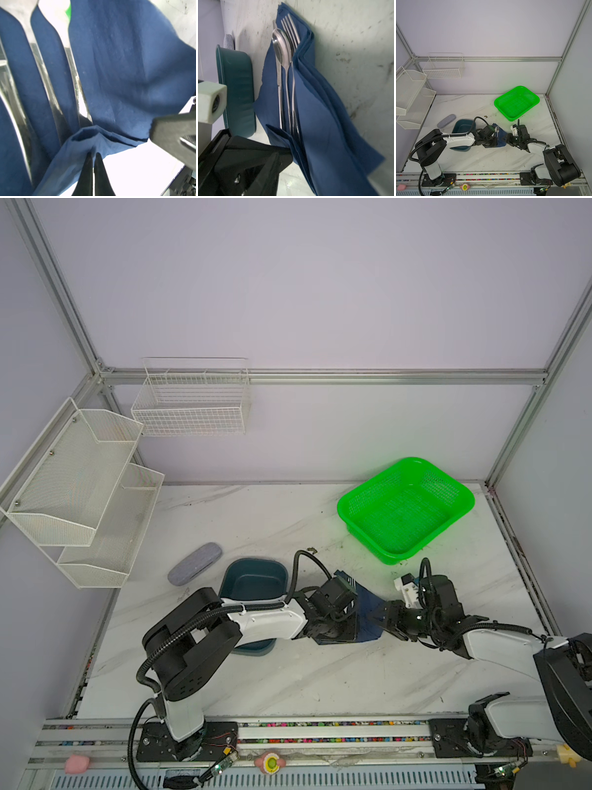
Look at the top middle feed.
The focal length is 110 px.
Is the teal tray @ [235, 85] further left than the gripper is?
Yes.
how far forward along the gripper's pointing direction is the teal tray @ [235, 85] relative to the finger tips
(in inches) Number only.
6.7
